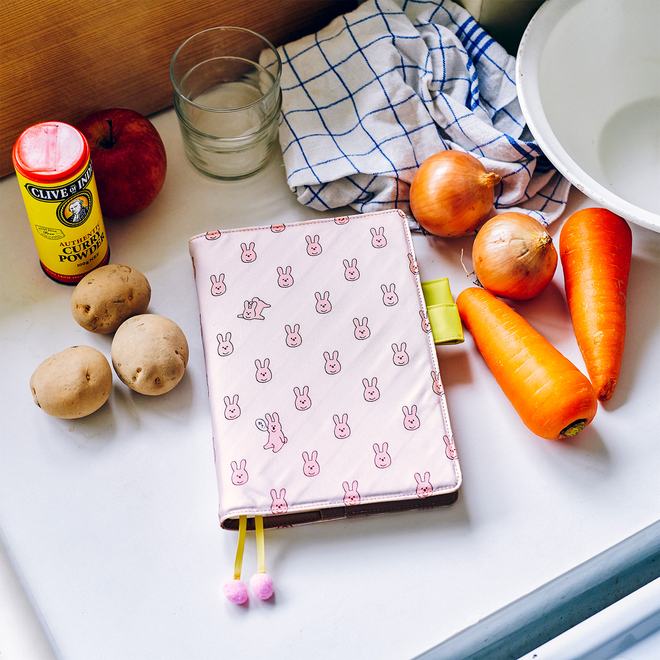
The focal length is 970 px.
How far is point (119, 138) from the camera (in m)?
0.75
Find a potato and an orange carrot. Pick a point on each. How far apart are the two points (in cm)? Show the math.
Potato: at (72, 383), depth ≈ 67.6 cm
Orange carrot: at (597, 290), depth ≈ 73.8 cm
Offset in the image plane ≈ 38.9 cm
Depth offset = 73.8 - 67.6 = 6.2 cm
Straight-line distance = √(offset in the image plane² + depth offset²) = √(38.9² + 6.2²) = 39.4 cm
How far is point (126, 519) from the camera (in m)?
0.68
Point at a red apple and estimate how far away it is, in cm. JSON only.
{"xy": [124, 160], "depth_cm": 74.2}
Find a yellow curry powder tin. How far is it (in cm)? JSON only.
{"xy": [61, 201], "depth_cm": 67.4}
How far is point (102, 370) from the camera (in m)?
0.69
